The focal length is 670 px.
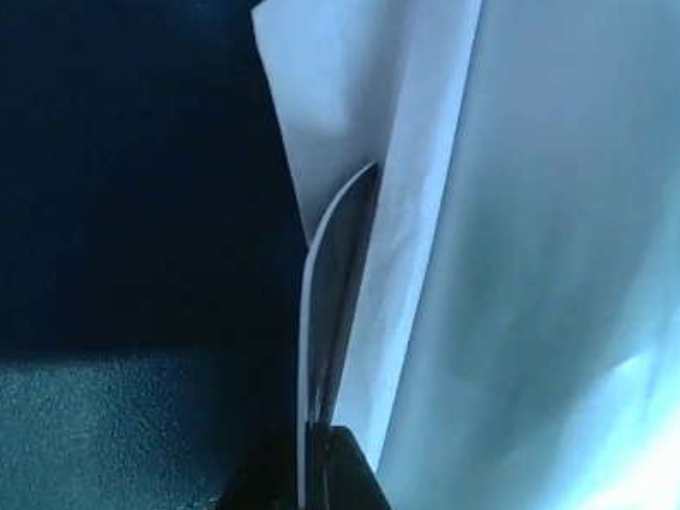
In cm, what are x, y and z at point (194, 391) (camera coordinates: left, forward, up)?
(2.5, 11.4, -2.3)

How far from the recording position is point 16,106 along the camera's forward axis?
0.085 metres

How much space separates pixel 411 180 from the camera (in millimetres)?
99

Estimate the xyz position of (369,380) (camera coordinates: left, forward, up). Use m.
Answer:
(-0.005, 0.110, -0.020)

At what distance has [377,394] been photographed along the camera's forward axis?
0.111m

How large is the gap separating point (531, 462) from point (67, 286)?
0.073 meters

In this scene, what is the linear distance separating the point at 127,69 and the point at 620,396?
0.080 meters

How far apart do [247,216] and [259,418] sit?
0.129ft

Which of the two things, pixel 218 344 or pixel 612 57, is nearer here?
pixel 612 57

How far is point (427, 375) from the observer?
0.109 metres

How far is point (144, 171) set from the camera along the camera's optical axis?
96 mm

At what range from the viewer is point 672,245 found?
0.087 m

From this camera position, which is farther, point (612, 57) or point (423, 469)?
point (423, 469)

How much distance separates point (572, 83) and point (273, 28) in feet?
0.134

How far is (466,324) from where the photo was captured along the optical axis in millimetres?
103

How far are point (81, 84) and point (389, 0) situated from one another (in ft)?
0.146

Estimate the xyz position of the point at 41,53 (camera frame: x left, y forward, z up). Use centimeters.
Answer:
(3.9, 8.4, 2.6)

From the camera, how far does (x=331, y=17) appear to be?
0.093 m

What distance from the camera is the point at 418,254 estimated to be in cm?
10.3

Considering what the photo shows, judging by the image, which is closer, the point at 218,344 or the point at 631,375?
the point at 631,375

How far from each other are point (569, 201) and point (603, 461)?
3.7cm
